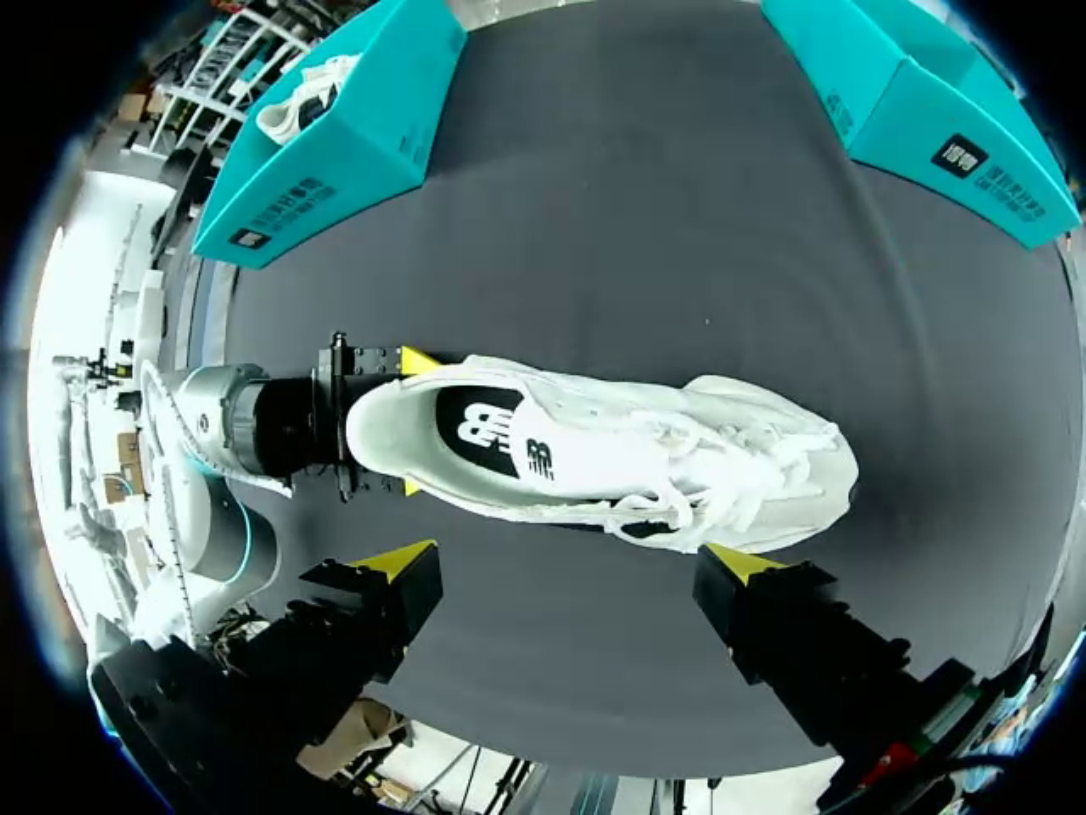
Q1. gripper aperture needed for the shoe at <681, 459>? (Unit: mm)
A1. 69 millimetres

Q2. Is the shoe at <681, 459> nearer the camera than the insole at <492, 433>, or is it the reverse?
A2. the shoe

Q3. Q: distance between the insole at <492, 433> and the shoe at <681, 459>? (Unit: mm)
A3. 121 millimetres

